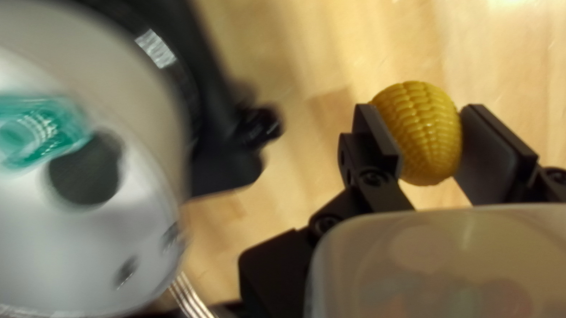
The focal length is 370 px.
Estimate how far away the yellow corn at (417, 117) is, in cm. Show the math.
Actual size ≈ 4.4 cm
Edges: (402, 82), (444, 180)
Size in the image = √((444 - 402)² + (180 - 82)²) = 107 px
Distance = focal length × actual size / size in the image = 370 × 4.4 / 107 = 15.2 cm
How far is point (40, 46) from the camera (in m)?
0.132
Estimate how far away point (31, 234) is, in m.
0.248
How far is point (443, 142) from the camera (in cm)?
14.1
